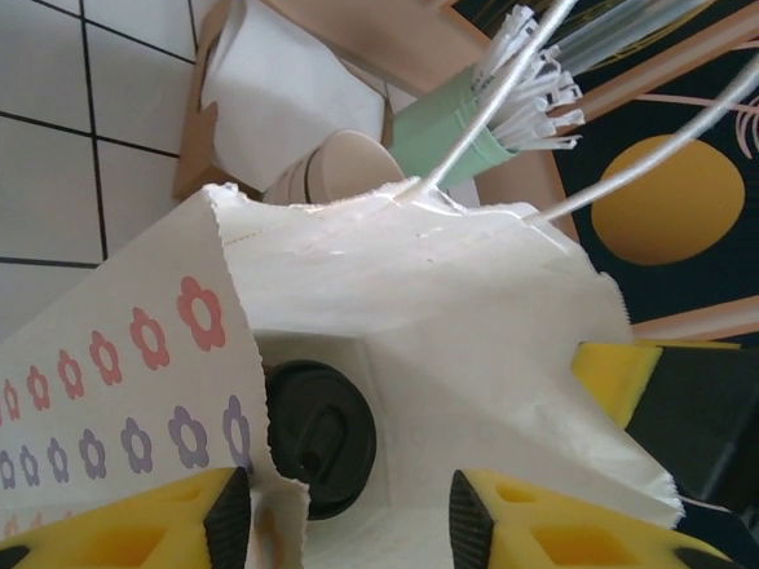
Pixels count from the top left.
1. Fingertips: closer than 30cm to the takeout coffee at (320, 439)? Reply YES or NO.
YES
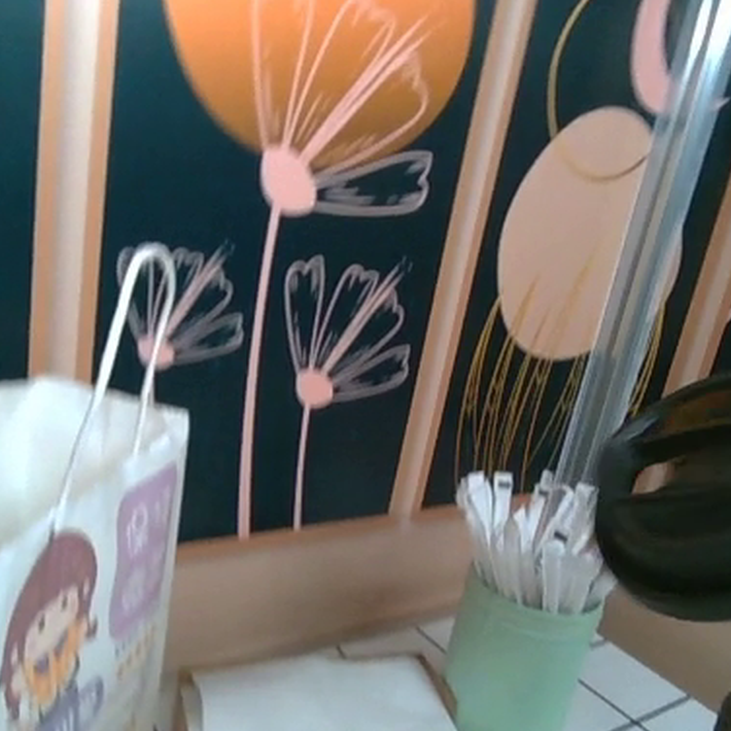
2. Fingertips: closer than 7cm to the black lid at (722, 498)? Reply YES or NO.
NO
